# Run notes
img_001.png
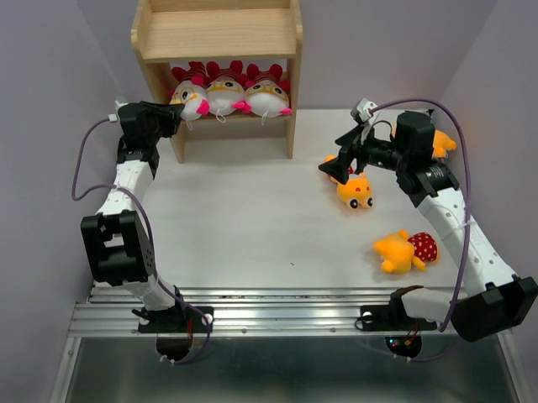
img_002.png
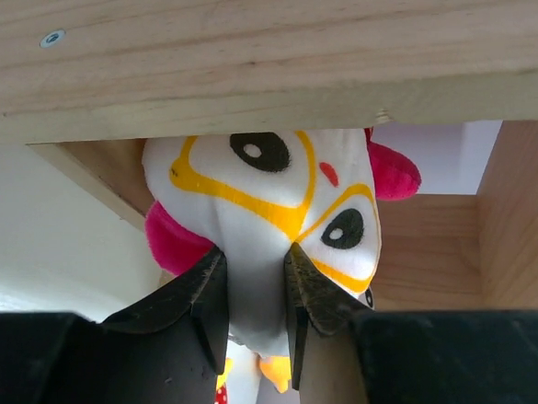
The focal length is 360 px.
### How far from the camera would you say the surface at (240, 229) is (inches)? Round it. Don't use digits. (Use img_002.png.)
five inches

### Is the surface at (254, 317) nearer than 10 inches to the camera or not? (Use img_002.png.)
yes

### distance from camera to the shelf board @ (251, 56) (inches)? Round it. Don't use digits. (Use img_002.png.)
three inches

